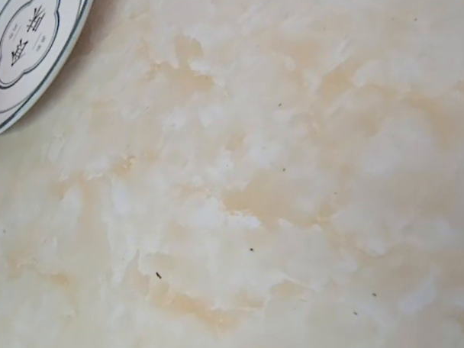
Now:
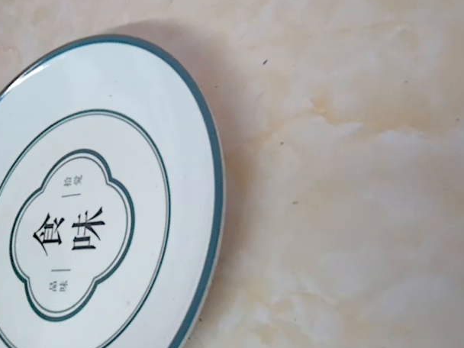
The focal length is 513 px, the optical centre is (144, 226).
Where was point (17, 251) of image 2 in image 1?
moved
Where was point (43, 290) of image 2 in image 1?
moved
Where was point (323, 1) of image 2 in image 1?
out of view
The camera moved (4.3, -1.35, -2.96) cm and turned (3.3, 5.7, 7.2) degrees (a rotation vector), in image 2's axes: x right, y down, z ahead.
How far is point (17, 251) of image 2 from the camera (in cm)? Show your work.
Match in image 1: it moved, so can't triangulate
Depth by eye ≈ 30.5 cm
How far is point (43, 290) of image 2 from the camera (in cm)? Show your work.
Match in image 1: it moved, so can't triangulate
Depth by eye ≈ 28.3 cm
